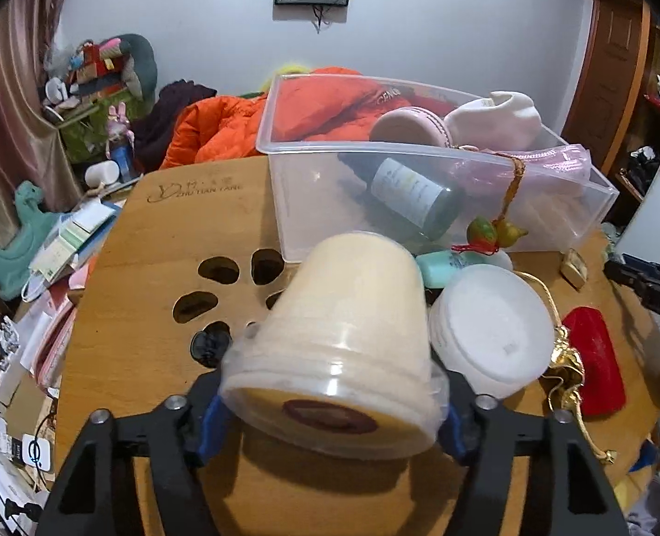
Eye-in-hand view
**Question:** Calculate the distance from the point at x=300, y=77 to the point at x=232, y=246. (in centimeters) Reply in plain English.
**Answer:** Straight-line distance, the point at x=300, y=77 to the point at x=232, y=246: 15.6 centimeters.

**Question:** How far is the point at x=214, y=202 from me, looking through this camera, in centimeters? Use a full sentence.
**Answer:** The z-distance from the camera to the point at x=214, y=202 is 19.2 centimeters.

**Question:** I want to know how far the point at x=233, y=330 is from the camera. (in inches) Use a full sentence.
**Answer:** Measured from the camera, the point at x=233, y=330 is 5.1 inches away.

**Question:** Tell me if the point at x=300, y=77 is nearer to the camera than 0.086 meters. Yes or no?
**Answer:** no

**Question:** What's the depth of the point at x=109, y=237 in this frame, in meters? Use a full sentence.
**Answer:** Seen from the camera, the point at x=109, y=237 lies at a depth of 0.167 meters.

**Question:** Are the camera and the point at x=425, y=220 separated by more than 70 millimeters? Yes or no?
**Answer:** yes

